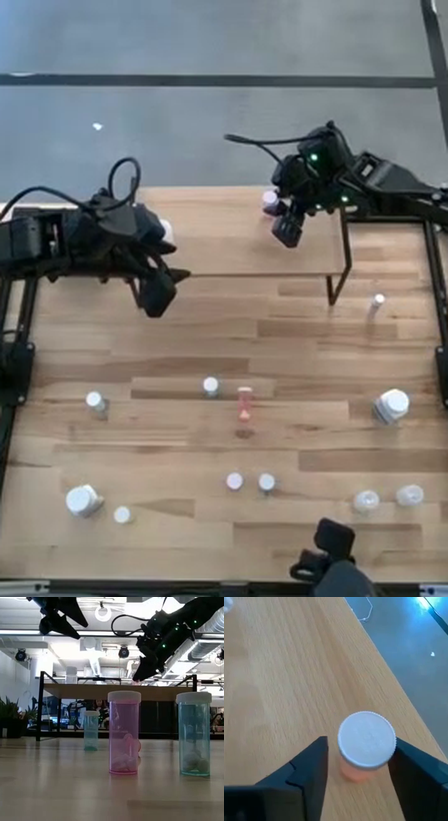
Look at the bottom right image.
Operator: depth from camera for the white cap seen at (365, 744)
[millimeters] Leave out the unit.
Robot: 89
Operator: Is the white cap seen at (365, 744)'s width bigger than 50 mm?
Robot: no
